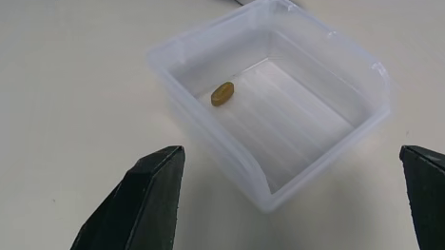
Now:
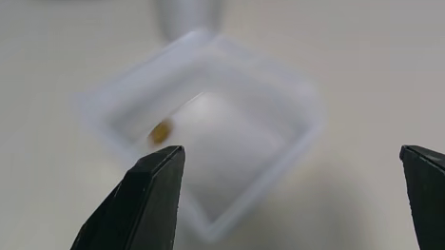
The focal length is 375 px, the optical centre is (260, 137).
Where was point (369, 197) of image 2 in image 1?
hidden
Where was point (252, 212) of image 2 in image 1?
[310, 189]
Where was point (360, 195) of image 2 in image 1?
hidden
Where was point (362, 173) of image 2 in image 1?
hidden
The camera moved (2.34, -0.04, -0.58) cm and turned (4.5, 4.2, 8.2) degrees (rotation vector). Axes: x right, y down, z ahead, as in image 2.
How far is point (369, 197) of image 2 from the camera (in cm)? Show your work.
Same point in image 1: hidden, so can't triangulate
Depth by eye ≈ 23.0 cm
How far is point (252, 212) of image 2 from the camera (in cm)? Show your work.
Same point in image 1: (310, 189)
Lens distortion: small
Without the rotation = (310, 189) rotated by (-4.5, -4.2, -8.2) degrees = (292, 213)
Disparity in x = 292 - 252 = 40 px
Pixels from centre = 292 - 260 = 32 px
Depth = (focal length · move right - pixels from centre · move ahead) / disparity = (375 · 2.34 - 32 · (-0.58)) / 40 = (877.5 - (-18.56)) / 40 = 896.06 / 40 = 22.4 cm
